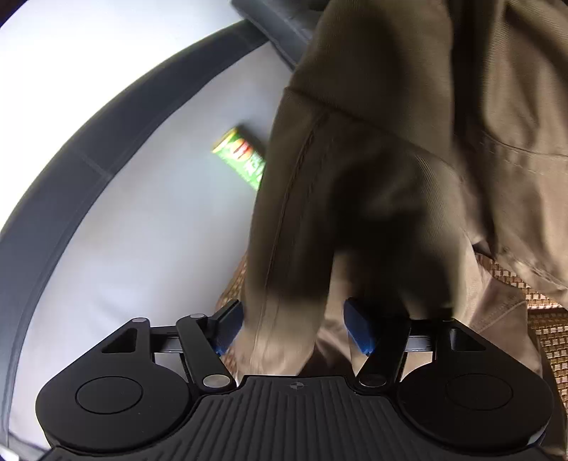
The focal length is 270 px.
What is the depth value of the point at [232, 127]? 55.1 centimetres
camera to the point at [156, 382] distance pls 5.6 centimetres
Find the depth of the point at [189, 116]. 46.5 centimetres
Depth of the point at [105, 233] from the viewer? 36.1 centimetres
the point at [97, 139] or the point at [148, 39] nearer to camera the point at [97, 139]
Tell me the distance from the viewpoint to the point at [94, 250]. 34.6 centimetres
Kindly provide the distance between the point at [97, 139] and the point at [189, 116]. 19.3 centimetres
